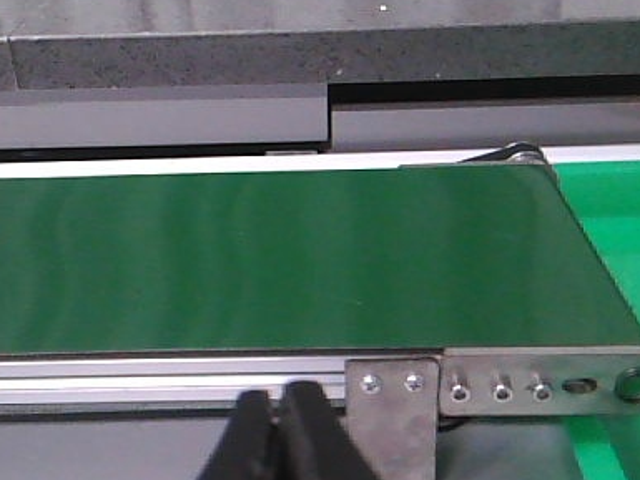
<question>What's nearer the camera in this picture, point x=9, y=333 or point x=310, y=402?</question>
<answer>point x=310, y=402</answer>
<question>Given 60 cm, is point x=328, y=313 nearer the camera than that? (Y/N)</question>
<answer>Y</answer>
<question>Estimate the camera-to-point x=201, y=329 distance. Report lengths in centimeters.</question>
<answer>30.6</answer>
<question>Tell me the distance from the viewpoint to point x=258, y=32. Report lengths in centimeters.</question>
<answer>55.2</answer>
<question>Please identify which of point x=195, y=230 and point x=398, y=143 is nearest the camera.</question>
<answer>point x=195, y=230</answer>
